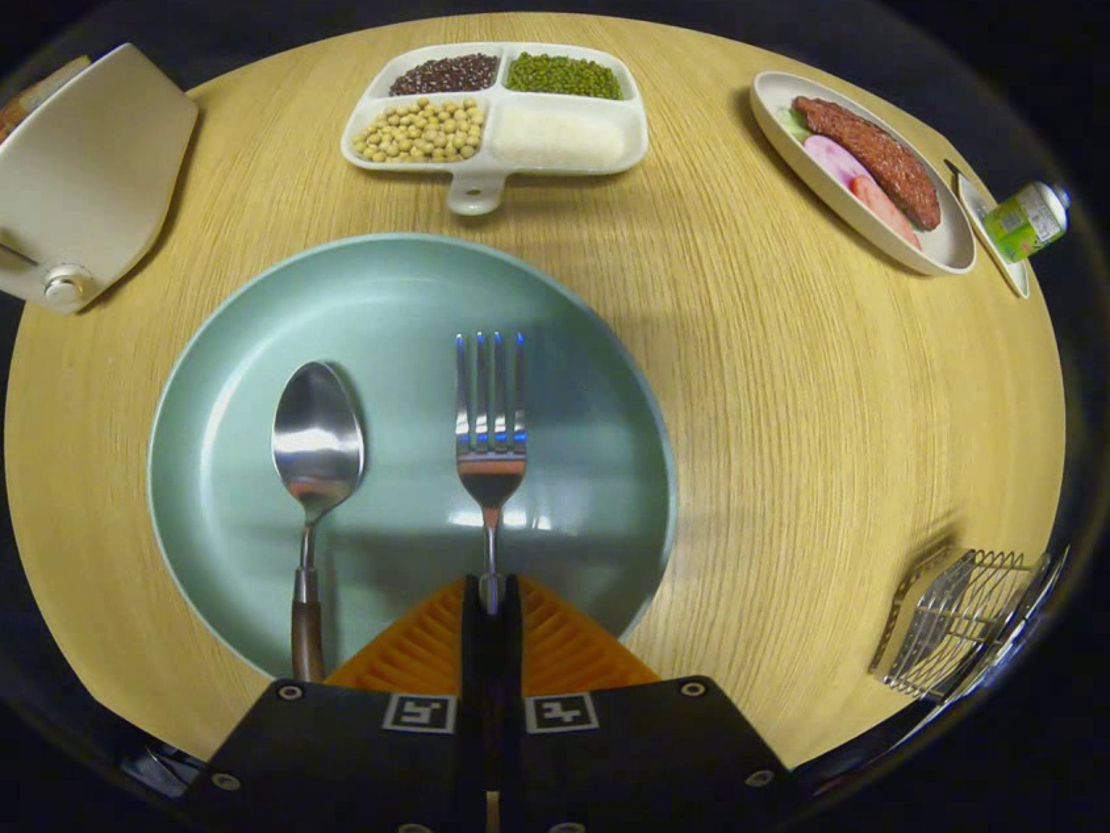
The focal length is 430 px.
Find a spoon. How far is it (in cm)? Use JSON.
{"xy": [316, 425], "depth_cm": 15.2}
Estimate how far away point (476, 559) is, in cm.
15.6
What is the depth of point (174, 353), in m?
0.184
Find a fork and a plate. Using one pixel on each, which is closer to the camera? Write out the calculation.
Fork: at (491, 448), depth ~ 14.4 cm
Plate: at (362, 303), depth ~ 16.6 cm
Depths: 14.4 < 16.6
Closer: fork
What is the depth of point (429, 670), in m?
0.082
